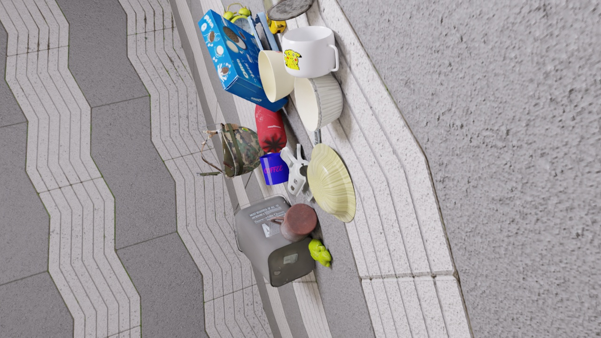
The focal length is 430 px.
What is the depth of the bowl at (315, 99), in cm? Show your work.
Endpoints: (315, 77), (315, 131)
True size: about 10.2 cm
Size in the image = 131 - 77 = 54 px
Distance = focal length * true size / size in the image = 430 * 10.2 / 54 = 81.2 cm
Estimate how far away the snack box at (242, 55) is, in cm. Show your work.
Endpoints: (212, 9), (264, 108)
True size: about 28.6 cm
Size in the image = sqrt((264 - 212)^2 + (108 - 9)^2) = 112 px
Distance = focal length * true size / size in the image = 430 * 28.6 / 112 = 109.8 cm
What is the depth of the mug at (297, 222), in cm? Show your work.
Endpoints: (281, 234), (313, 208)
True size: about 11.2 cm
Size in the image = sqrt((313 - 281)^2 + (234 - 208)^2) = 41 px
Distance = focal length * true size / size in the image = 430 * 11.2 / 41 = 117.5 cm
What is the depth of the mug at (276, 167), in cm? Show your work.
Endpoints: (271, 153), (279, 184)
True size: about 9.7 cm
Size in the image = sqrt((279 - 271)^2 + (184 - 153)^2) = 32 px
Distance = focal length * true size / size in the image = 430 * 9.7 / 32 = 130.3 cm
